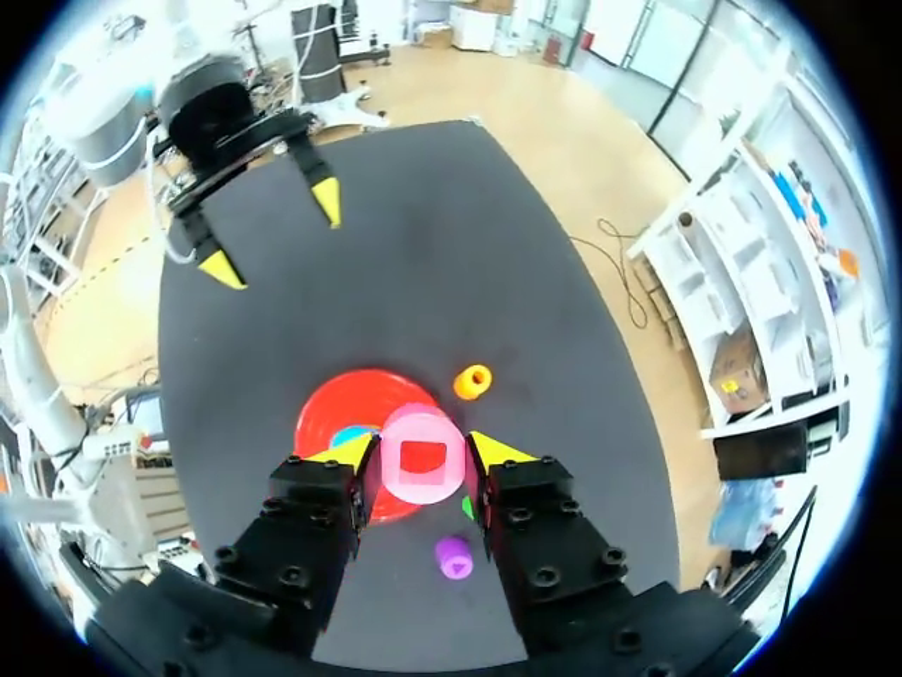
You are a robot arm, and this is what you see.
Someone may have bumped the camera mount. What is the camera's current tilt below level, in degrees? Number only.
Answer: 71
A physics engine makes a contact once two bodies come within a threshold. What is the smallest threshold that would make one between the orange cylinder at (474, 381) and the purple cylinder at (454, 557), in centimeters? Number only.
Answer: 16.3
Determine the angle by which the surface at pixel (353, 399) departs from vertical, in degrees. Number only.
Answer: 86
